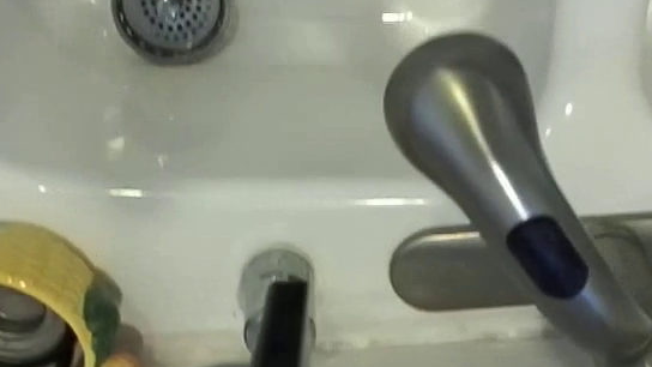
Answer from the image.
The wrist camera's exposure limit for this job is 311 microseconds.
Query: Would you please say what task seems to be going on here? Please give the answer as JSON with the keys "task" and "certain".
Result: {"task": "Possibly something at the sink, but no clear action is visible", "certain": false}
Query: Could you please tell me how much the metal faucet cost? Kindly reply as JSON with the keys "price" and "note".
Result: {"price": null, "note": "The photo can't show what the faucet cost, so I can't tell."}
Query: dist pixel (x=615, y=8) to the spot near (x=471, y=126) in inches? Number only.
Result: 9.7
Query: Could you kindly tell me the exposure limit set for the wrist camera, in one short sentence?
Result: The exposure limit is 311 microseconds.
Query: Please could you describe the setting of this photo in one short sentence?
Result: It is a view from above of a white sink with a metal faucet.
